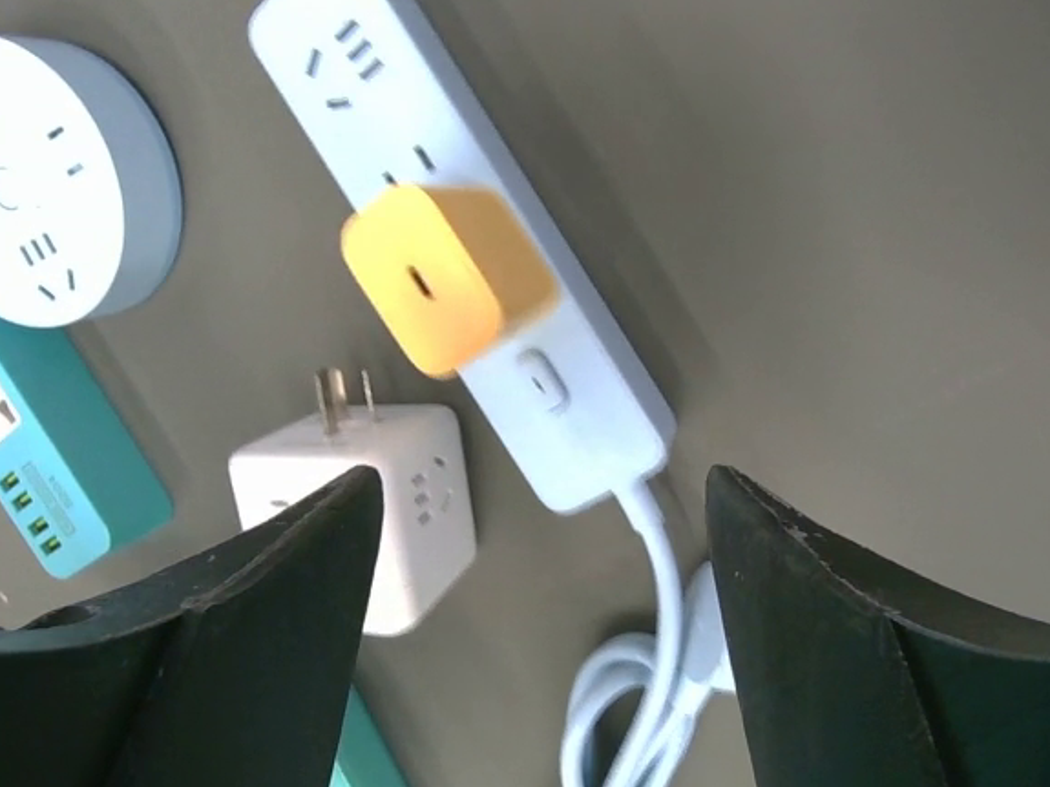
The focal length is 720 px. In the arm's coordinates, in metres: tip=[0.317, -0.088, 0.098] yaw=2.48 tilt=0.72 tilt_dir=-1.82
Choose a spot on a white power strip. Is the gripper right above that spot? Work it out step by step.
White power strip: at (360, 66)
Spot straight below the gripper: (612, 413)
Gap right in the image ~ -0.074 m
Gap up in the image ~ 0.095 m
Image right, in the arm's axes = (cos(yaw), sin(yaw)) = (cos(2.48), sin(2.48)) = (-0.789, 0.614)
Image up, in the arm's axes = (-sin(yaw), cos(yaw)) = (-0.614, -0.789)
Move = gap right * image right + gap up * image up = -0.074 * (-0.789, 0.614) + 0.095 * (-0.614, -0.789) = (0.000, -0.120) m
New position = tip + move = (0.317, -0.088) + (0.000, -0.120) = (0.317, -0.208) m
Length of the move = sqrt(0.000**2 + (-0.120)**2) = 0.120 m
Lined up (within 0.02 m)? 0.120 >= 0.02, so no
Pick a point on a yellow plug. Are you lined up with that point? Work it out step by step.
Yellow plug: at (444, 260)
Spot straight below the gripper: (612, 413)
Gap right in the image ~ -0.028 m
Gap up in the image ~ 0.044 m
Image right, in the arm's axes = (cos(yaw), sin(yaw)) = (cos(2.48), sin(2.48)) = (-0.789, 0.614)
Image up, in the arm's axes = (-sin(yaw), cos(yaw)) = (-0.614, -0.789)
Move = gap right * image right + gap up * image up = -0.028 * (-0.789, 0.614) + 0.044 * (-0.614, -0.789) = (-0.005, -0.052) m
New position = tip + move = (0.317, -0.088) + (-0.005, -0.052) = (0.312, -0.140) m
Length of the move = sqrt((-0.005)**2 + (-0.052)**2) = 0.052 m
Lined up (within 0.02 m)? 0.052 >= 0.02, so no
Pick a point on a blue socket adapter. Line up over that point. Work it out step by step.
Blue socket adapter: at (79, 492)
Spot straight below the gripper: (612, 413)
Gap right in the image ~ -0.216 m
Gap up in the image ~ -0.053 m
Image right, in the arm's axes = (cos(yaw), sin(yaw)) = (cos(2.48), sin(2.48)) = (-0.789, 0.614)
Image up, in the arm's axes = (-sin(yaw), cos(yaw)) = (-0.614, -0.789)
Move = gap right * image right + gap up * image up = -0.216 * (-0.789, 0.614) + (-0.053) * (-0.614, -0.789) = (0.203, -0.091) m
New position = tip + move = (0.317, -0.088) + (0.203, -0.091) = (0.520, -0.179) m
Length of the move = sqrt(0.203**2 + (-0.091)**2) = 0.222 m
Lined up to begin with (within 0.02 m)? 0.222 >= 0.02, so no
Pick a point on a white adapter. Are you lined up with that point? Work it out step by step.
White adapter: at (79, 196)
Spot straight below the gripper: (612, 413)
Gap right in the image ~ -0.188 m
Gap up in the image ~ 0.060 m
Image right, in the arm's axes = (cos(yaw), sin(yaw)) = (cos(2.48), sin(2.48)) = (-0.789, 0.614)
Image up, in the arm's axes = (-sin(yaw), cos(yaw)) = (-0.614, -0.789)
Move = gap right * image right + gap up * image up = -0.188 * (-0.789, 0.614) + 0.060 * (-0.614, -0.789) = (0.111, -0.163) m
New position = tip + move = (0.317, -0.088) + (0.111, -0.163) = (0.428, -0.251) m
Length of the move = sqrt(0.111**2 + (-0.163)**2) = 0.197 m
Lined up (within 0.02 m)? 0.197 >= 0.02, so no
